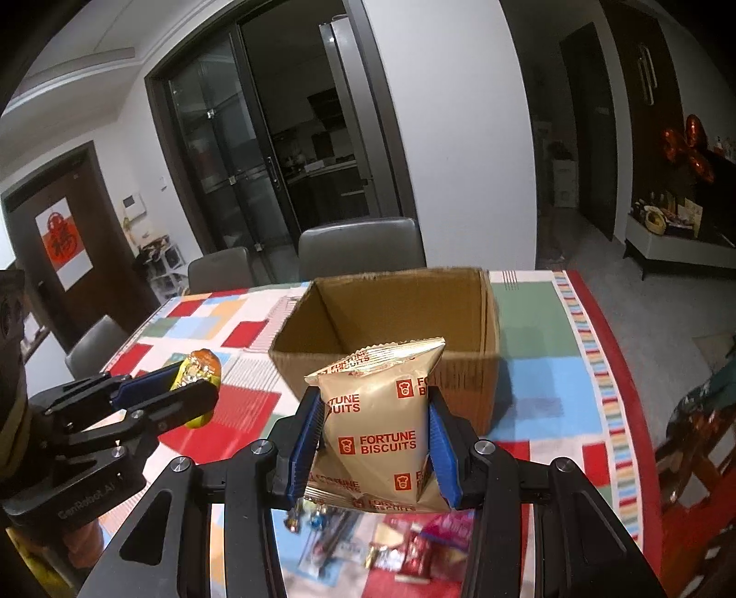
What depth would a depth sensor at the camera report for the table at (x=543, y=382)? [cm] Number only. 33.9
What depth does the camera see the point at (x=318, y=276) at? [cm] Number only. 79.8
Compare the point at (x=484, y=164) with the point at (x=375, y=378): which one is closer to the camera? point at (x=375, y=378)
Depth estimate for the point at (x=545, y=127), please. [cm] Number only. 233.0
Seen from the camera, which is farther off, the point at (x=181, y=449) or the point at (x=405, y=203)? point at (x=405, y=203)
Please tell me the depth of the point at (x=599, y=451) as seen from the camera. [cm] Number only. 23.0
What's the straight distance from the table at (x=543, y=382) over to the point at (x=181, y=449)? [cm] Number only. 59.1
